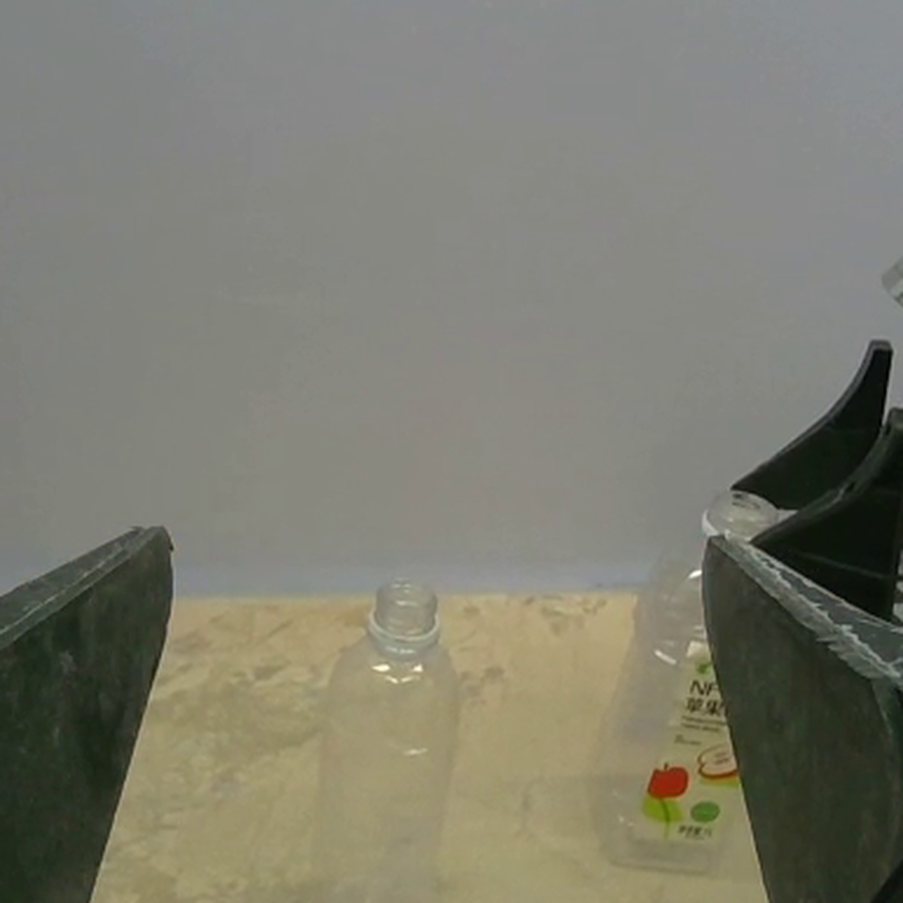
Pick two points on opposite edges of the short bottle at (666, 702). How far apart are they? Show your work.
Real size ~ 18.7 cm
Endpoints: (666, 560), (666, 869)
Size in the image = 869 - 560 = 309 px
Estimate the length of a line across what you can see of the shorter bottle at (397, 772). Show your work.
Real size ~ 6.0 cm
Endpoints: (322, 766), (448, 777)
Size in the image = sqrt((448 - 322)**2 + (777 - 766)**2) = 126 px
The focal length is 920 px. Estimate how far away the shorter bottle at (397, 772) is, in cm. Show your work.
Distance = focal length * real size / size in the image = 920 * 6.0 / 126 = 43.8 cm
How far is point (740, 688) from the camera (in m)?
0.129
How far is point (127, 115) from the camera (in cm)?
61.8
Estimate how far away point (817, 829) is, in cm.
9.9
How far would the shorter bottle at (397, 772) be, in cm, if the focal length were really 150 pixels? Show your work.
Distance = focal length * real size / size in the image = 150 * 6.0 / 126 = 7.1 cm
